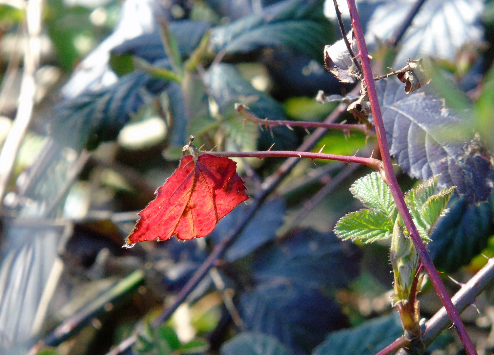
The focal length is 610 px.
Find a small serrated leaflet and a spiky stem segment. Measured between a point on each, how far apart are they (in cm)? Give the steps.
Small serrated leaflet: pixel (191, 200), depth ~ 18.6 cm
Spiky stem segment: pixel (302, 123), depth ~ 20.4 cm
Offset across the image ~ 4.4 cm
Depth offset = 20.4 - 18.6 = 1.8 cm
Distance = sqrt(offset across the image**2 + depth offset**2) = sqrt(4.4**2 + 1.8**2) = 4.8 cm
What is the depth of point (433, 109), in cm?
22.6
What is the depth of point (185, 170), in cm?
18.0
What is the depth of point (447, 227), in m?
0.27
